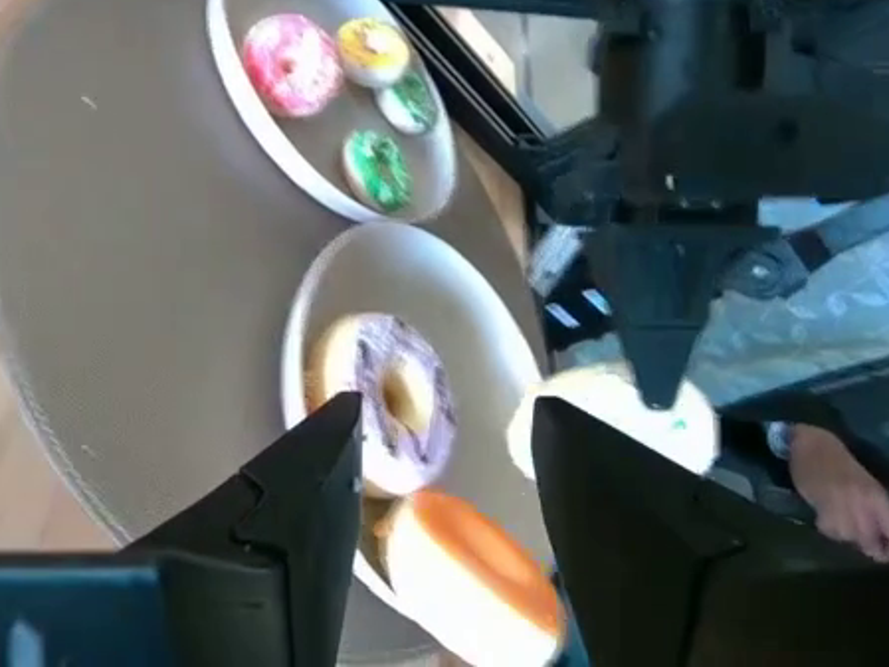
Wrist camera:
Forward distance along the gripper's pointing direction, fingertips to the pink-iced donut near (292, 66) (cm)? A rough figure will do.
27cm
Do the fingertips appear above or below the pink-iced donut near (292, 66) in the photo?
below
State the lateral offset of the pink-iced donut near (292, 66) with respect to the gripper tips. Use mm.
71mm left
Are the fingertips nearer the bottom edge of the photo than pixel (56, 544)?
no
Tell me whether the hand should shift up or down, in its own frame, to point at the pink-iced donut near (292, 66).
up
